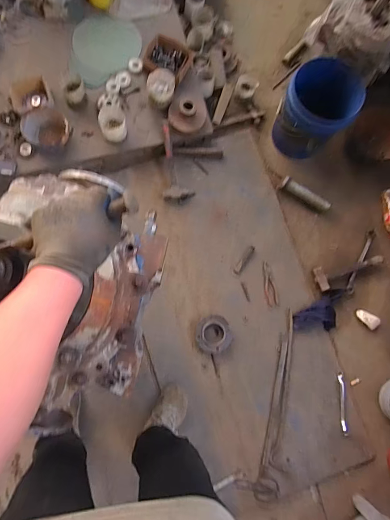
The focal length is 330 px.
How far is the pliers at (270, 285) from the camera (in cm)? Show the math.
Opposite edges: (263, 262), (275, 306)
Physical span parallel to the image plane: about 19.8 cm
Span in pixels = sqrt((275 - 263)^2 + (306 - 262)^2) = 46 px
Depth = focal length * physical span / span in pixels = 330 * 19.8 / 46 = 142.0 cm
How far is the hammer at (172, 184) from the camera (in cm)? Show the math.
Opposite edges: (163, 124), (191, 197)
Physical span parallel to the image plane: about 33.8 cm
Span in pixels = sqrt((191 - 163)^2 + (197 - 124)^2) = 78 px
Depth = focal length * physical span / span in pixels = 330 * 33.8 / 78 = 143.0 cm
